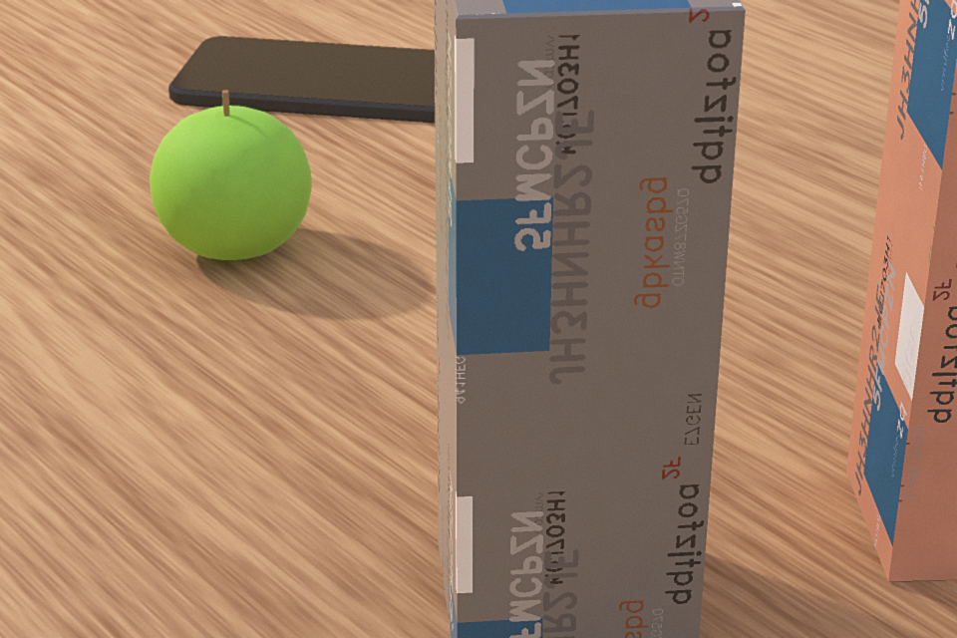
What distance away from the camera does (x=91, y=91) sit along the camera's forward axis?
37.66 inches

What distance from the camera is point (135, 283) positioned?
787 millimetres

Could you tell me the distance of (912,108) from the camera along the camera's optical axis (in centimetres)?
57.7

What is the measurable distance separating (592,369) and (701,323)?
31 millimetres

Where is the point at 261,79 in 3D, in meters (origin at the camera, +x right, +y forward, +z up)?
(-0.104, 0.949, 0.115)

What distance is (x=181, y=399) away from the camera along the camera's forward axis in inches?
28.02

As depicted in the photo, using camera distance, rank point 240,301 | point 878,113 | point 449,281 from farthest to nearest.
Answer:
point 878,113 > point 240,301 > point 449,281

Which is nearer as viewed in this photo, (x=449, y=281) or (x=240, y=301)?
(x=449, y=281)

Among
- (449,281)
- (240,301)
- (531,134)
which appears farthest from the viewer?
(240,301)

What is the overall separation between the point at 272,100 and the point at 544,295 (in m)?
0.442

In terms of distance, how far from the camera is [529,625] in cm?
56.8

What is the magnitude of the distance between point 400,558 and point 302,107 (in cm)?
35.4

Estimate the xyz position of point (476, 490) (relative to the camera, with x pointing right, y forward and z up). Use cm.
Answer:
(-0.1, 54.3, -4.7)

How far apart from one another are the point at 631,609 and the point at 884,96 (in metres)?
0.457

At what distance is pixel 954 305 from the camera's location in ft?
1.870

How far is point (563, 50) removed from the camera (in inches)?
18.98

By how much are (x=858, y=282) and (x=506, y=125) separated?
33.5 centimetres

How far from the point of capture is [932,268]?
0.564 meters

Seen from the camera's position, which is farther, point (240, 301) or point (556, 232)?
point (240, 301)

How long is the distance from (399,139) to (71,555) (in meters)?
0.334

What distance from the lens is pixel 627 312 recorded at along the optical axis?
520mm

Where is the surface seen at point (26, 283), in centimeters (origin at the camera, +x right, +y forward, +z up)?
(-17.9, 78.7, 1.4)
